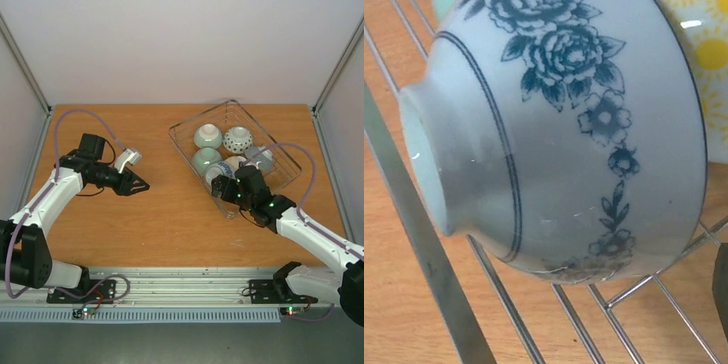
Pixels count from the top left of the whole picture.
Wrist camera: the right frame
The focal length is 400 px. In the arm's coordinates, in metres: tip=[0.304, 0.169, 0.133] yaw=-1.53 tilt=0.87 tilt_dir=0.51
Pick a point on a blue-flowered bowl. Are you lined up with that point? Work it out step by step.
Blue-flowered bowl: at (561, 139)
Spot straight below the gripper: (554, 267)
Error right in the image ≈ 0.011 m
Error up in the image ≈ 0.029 m
Image right, in the arm's axes = (cos(yaw), sin(yaw)) = (cos(-1.53), sin(-1.53)) = (0.041, -0.999)
Image up, in the arm's axes = (-sin(yaw), cos(yaw)) = (0.999, 0.041)
Move = error right × image right + error up × image up = 0.011 × (0.041, -0.999) + 0.029 × (0.999, 0.041) = (0.029, -0.010) m
Target = tip + move = (0.304, 0.169) + (0.029, -0.010) = (0.333, 0.159) m
Length of the move = √(0.029² + (-0.010)²) = 0.031 m
Lined up (within 0.02 m)? 0.031 ≥ 0.02, so no
